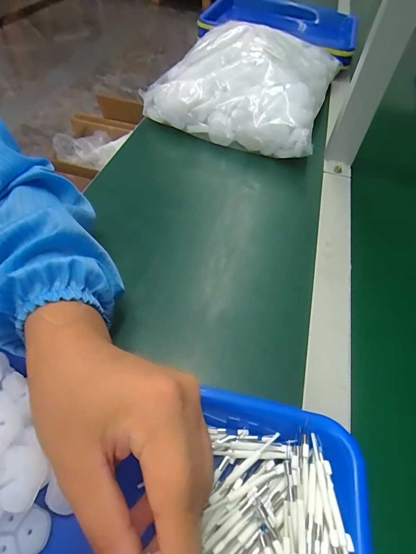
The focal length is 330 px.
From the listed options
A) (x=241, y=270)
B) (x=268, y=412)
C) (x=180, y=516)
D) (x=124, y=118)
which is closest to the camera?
(x=180, y=516)

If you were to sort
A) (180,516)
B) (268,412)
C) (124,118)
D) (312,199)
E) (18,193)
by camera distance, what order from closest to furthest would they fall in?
(180,516), (268,412), (18,193), (312,199), (124,118)

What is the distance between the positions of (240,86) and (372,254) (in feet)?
1.32

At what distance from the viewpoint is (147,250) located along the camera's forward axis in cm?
37.6

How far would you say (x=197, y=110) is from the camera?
483 mm

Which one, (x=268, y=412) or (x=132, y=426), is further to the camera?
(x=268, y=412)

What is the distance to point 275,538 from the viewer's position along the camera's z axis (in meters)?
0.20

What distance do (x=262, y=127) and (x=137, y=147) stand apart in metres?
0.18

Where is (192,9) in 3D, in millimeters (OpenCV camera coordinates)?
(-98, -1662, 2059)

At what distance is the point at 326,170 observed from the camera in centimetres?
49.3

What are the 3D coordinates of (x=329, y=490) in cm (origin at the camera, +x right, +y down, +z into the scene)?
(8.1, 14.1, 22.0)

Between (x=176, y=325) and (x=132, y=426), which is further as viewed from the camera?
(x=176, y=325)

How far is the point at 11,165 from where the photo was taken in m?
0.28

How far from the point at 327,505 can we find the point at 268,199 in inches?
13.30

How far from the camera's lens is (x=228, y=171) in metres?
0.47

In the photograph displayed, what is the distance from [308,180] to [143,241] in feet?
0.82

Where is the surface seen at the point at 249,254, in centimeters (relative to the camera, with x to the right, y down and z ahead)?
(4.8, -2.6, 38.0)

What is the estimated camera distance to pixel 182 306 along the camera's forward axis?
1.087 ft

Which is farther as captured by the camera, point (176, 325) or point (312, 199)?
point (312, 199)

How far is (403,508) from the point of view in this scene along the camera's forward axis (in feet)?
2.10

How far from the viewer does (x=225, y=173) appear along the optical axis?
472mm

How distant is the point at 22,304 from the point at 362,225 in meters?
0.62

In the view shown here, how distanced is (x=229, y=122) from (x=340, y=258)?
25.6 centimetres
